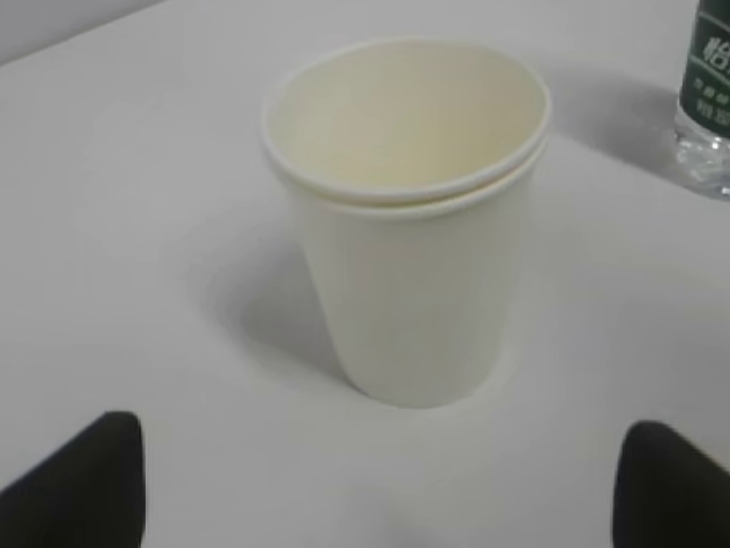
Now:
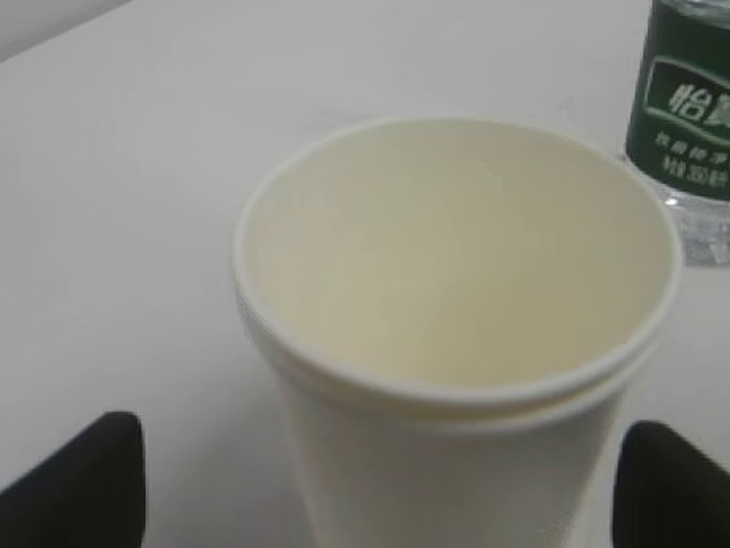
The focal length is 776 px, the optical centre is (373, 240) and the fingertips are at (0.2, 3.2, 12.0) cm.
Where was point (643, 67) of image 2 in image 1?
[695, 21]
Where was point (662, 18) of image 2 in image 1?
out of view
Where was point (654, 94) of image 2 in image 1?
[696, 44]
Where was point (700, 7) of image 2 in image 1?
out of view
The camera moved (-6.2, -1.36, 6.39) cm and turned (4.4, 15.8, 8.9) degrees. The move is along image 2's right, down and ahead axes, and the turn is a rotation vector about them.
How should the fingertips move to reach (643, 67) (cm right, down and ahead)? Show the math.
In image 1: (695, 21)
Lens distortion: small
Without the rotation = (695, 21) rotated by (-4.4, -15.8, -8.9) degrees = (432, 69)
Parallax in x = 432 − 643 = -211 px
Pixels from centre = 432 − 373 = 59 px
Depth = (focal length × move right − pixels from centre × move ahead) ÷ parallax = (776 × (-6.2) − 59 × 6.39) ÷ (-211) = (-4811.2 − 377.01) ÷ (-211) = -5188.21 ÷ (-211) = 24.6 cm
Right of the camera = (x − centre x) × depth ÷ focal length = (643 − 373) × 24.6 ÷ 776 = 8.6 cm
Down from the camera = (y − centre y) × depth ÷ focal length = (67 − 240) × 24.6 ÷ 776 = -5.5 cm
Offset = (right, down, depth) − fingertips = (8.6, -5.5, 24.6) − (0.2, 3.2, 12.0) = (8.4, -8.7, 12.6) cm
Between the fingers? no
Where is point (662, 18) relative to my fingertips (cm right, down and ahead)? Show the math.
In image 1: out of view, so can't triangulate
Depth ≈ 23.0 cm
Right of the camera = (x − centre x) × depth ÷ focal length = (662 − 373) × 23.0 ÷ 776 = 8.6 cm
Down from the camera = (y − centre y) × depth ÷ focal length = (18 − 240) × 23.0 ÷ 776 = -6.6 cm
Offset = (right, down, depth) − fingertips = (8.6, -6.6, 23.0) − (0.2, 3.2, 12.0) = (8.4, -9.8, 11.0) cm
Between the fingers? no
